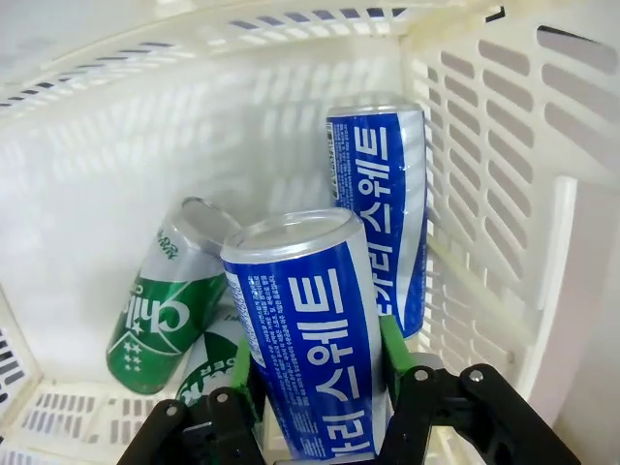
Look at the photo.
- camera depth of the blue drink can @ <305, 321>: 4 in
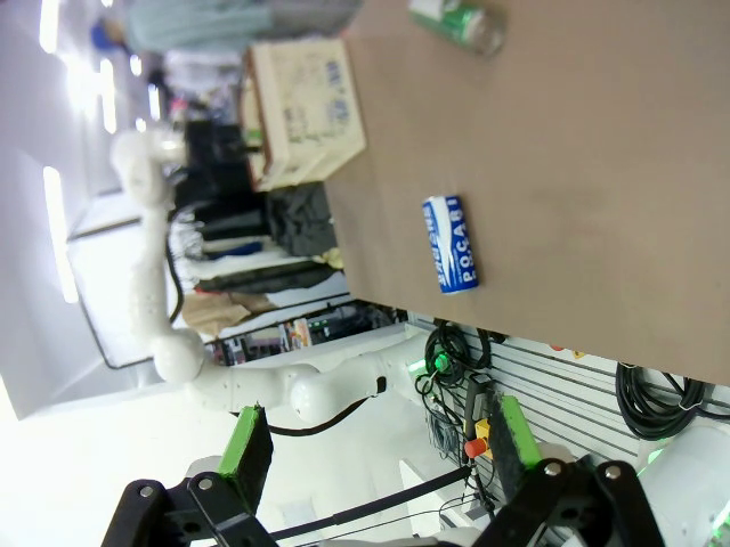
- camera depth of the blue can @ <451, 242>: 21 in
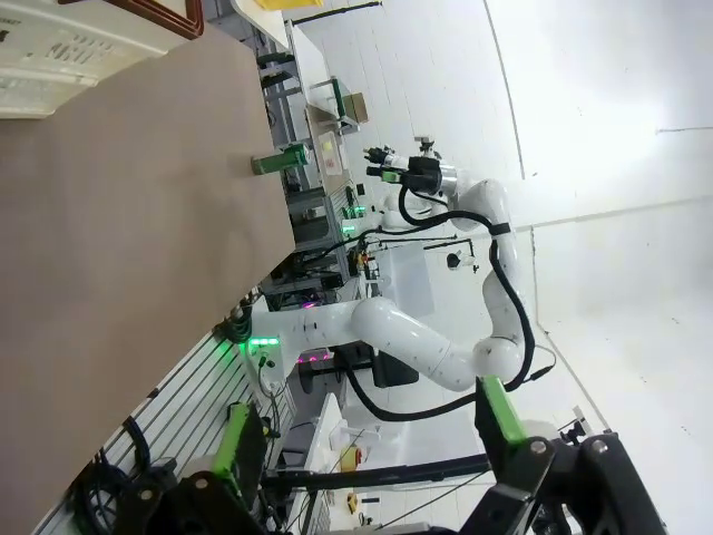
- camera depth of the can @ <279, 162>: 37 in
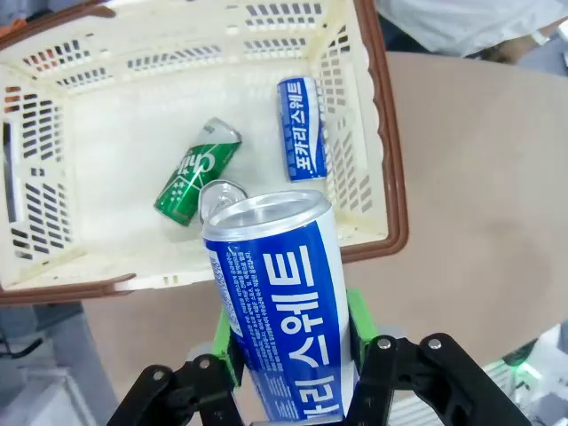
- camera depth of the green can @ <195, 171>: 14 in
